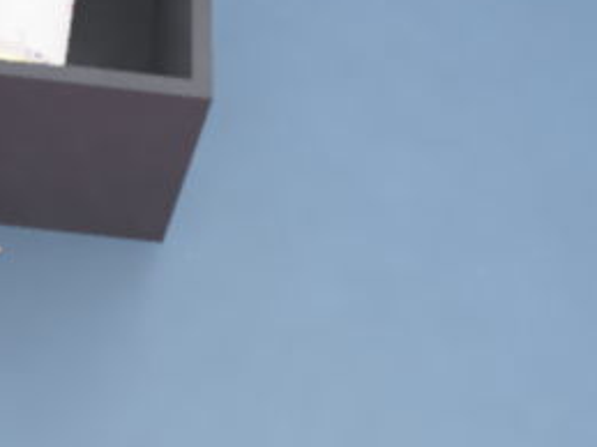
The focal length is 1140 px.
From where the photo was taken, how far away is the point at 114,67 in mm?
865

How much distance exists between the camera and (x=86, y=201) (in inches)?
29.55

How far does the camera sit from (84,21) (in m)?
0.88

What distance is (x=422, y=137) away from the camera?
0.92 meters

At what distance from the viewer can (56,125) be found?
2.217 feet

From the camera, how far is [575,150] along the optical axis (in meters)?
0.95
